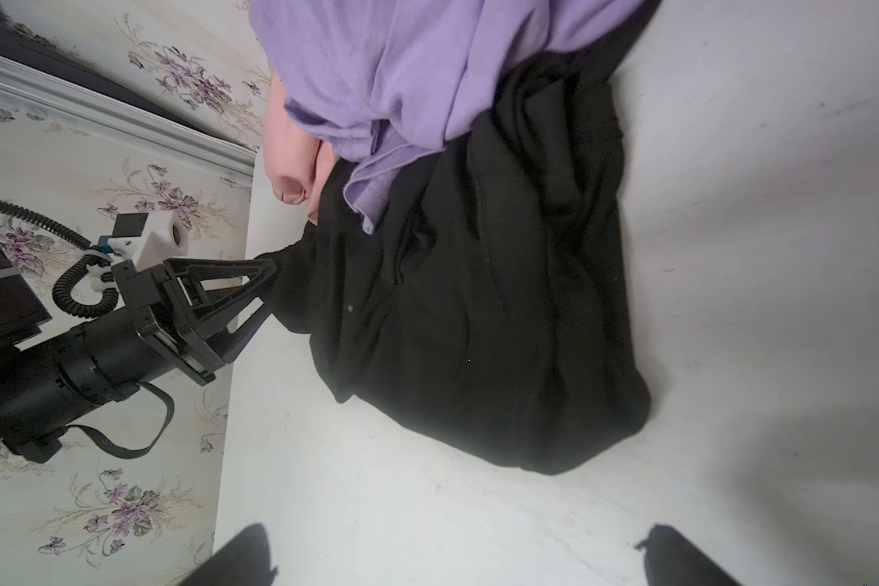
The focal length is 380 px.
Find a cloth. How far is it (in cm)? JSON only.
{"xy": [464, 314], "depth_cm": 18.6}
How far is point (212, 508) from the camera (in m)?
0.638
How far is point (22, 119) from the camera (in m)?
0.539
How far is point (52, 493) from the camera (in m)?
0.526
